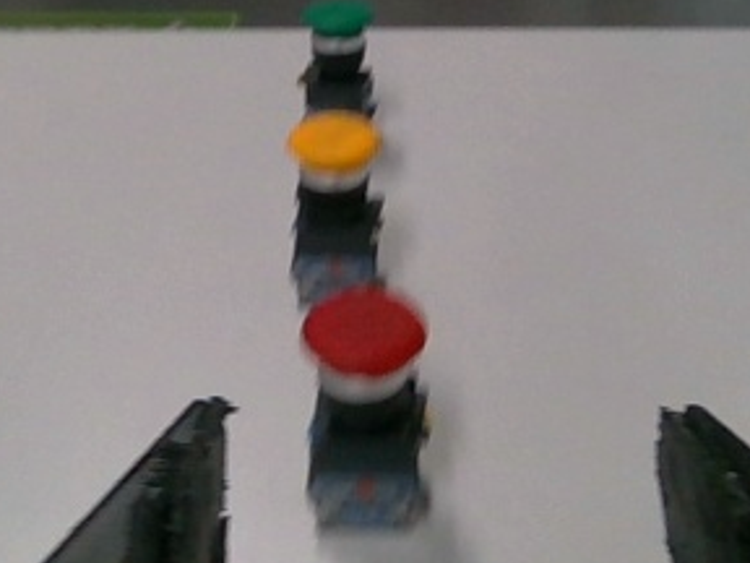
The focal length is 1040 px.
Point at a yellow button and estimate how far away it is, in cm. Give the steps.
Pixel: (337, 142)
Edge pixels: (287, 142), (378, 142)
Size in pixels = 378 - 287 = 91 px
Real size ≈ 3.8 cm
Depth = focal length * real size / size in pixels = 1040 * 3.8 / 91 = 43.4 cm
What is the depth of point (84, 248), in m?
0.48
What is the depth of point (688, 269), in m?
0.47
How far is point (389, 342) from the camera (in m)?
0.30
